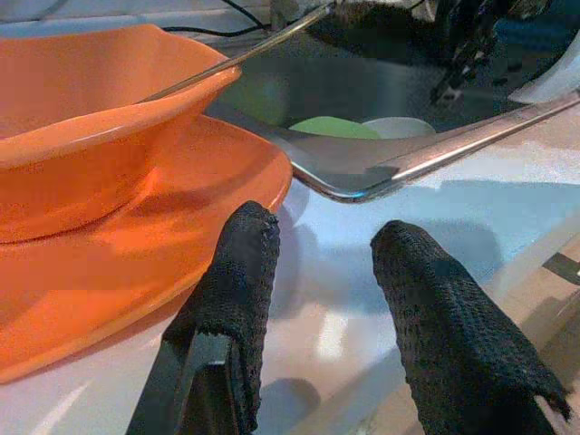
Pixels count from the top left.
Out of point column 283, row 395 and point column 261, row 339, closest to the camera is point column 261, row 339.
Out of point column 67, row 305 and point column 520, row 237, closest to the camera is point column 67, row 305.
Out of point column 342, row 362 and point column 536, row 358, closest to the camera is point column 536, row 358.
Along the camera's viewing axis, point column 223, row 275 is 2.7 in out.
